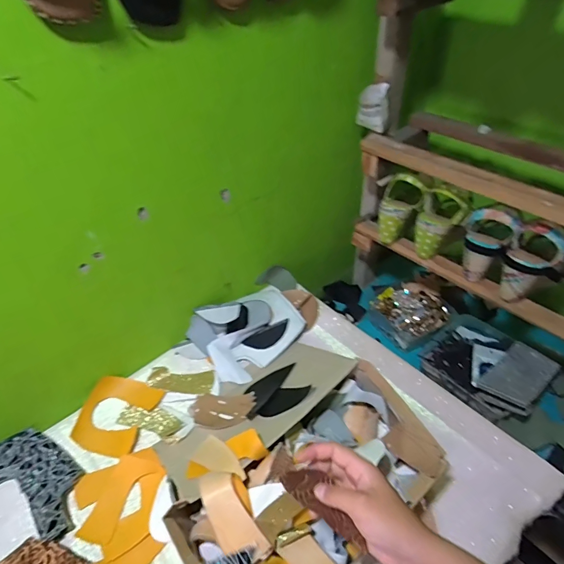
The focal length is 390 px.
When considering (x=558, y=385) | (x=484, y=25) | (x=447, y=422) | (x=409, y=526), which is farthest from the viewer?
(x=484, y=25)

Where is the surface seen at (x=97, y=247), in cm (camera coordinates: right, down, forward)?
(-27.2, -5.1, 57.9)

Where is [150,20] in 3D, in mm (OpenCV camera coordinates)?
(-156, -310, 466)

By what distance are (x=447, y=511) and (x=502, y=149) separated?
2.127ft

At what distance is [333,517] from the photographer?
0.38 metres

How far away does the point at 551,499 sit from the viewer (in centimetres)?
57.1

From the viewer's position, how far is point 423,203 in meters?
0.78

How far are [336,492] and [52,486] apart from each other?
17.87 inches

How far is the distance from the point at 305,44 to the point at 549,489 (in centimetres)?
79.9

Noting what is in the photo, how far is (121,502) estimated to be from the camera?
58.4cm

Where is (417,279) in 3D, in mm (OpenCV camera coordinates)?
(358, -7, 1034)

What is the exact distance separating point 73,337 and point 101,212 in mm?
205

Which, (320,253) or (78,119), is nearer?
(78,119)

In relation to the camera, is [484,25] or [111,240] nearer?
[111,240]

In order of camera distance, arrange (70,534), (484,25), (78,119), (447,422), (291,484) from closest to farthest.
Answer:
(291,484)
(78,119)
(70,534)
(447,422)
(484,25)

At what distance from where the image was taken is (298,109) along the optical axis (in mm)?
771

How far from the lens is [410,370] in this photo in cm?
71.6

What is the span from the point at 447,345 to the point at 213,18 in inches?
29.62

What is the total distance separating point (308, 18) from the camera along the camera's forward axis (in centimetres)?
63.8

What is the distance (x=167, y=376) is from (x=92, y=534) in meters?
0.26

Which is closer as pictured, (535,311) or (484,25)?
(535,311)

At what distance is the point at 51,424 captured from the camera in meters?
0.67

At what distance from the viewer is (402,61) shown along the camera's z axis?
733 millimetres
